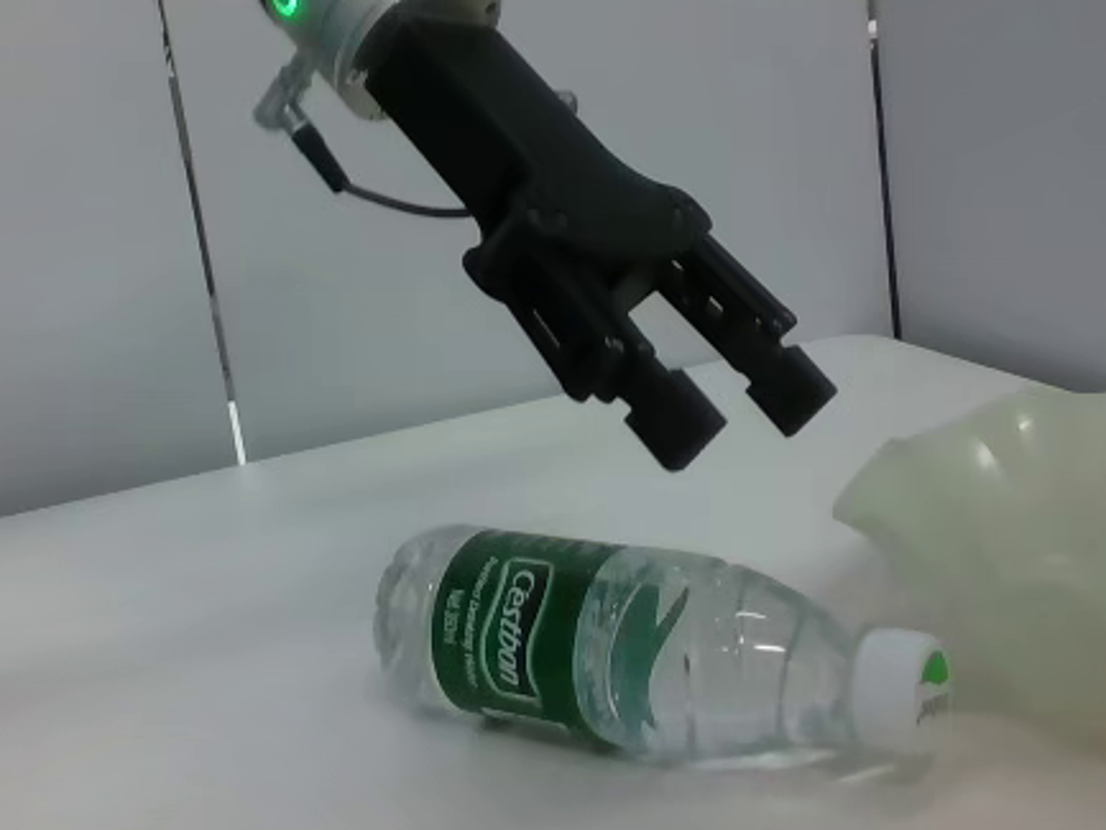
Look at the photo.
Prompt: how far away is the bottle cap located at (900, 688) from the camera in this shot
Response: About 0.414m.

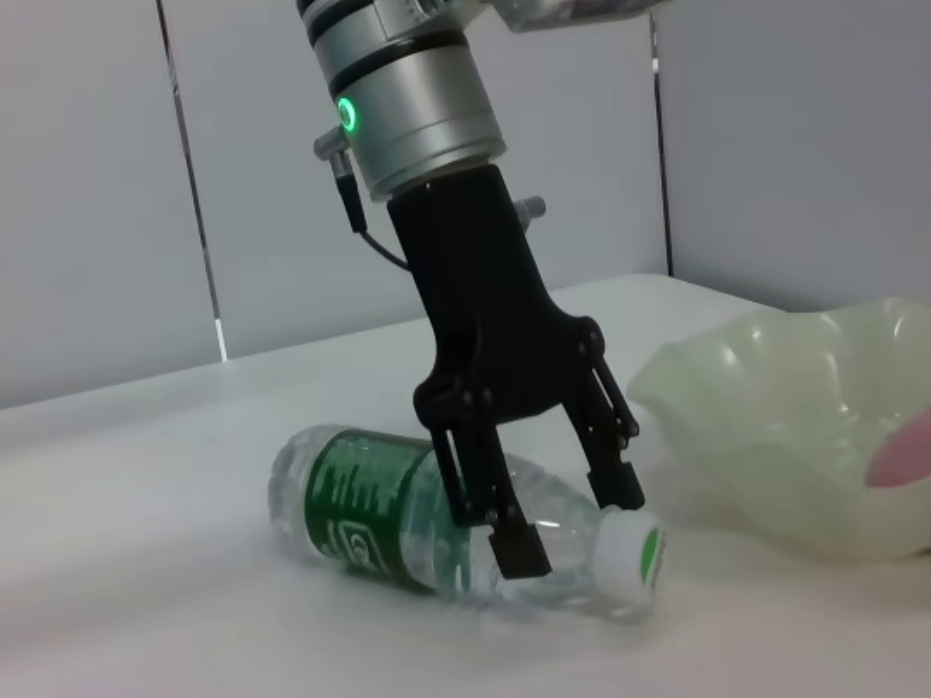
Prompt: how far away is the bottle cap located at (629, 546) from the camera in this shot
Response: About 0.383m.

